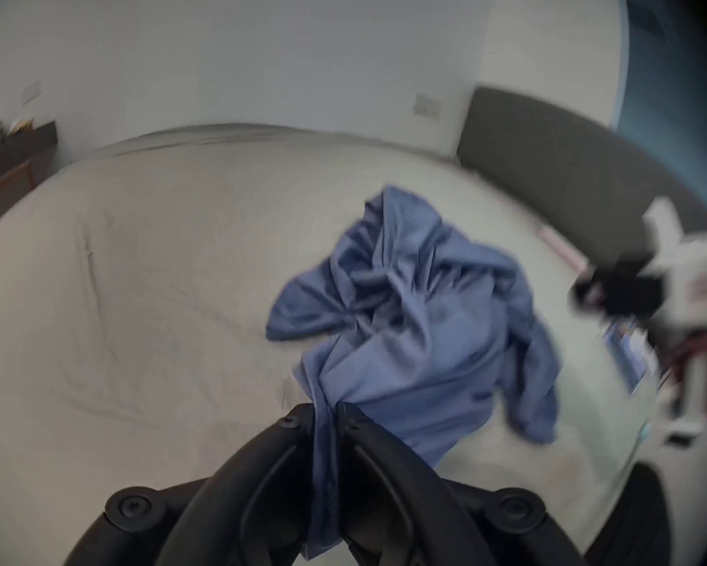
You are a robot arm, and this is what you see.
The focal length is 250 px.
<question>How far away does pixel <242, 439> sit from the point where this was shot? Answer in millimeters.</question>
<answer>143</answer>
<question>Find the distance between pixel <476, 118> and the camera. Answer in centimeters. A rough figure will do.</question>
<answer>113</answer>
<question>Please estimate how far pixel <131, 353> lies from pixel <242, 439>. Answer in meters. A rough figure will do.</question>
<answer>0.13</answer>
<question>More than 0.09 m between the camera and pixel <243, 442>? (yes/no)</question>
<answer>yes</answer>
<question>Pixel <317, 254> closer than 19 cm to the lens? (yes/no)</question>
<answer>no</answer>
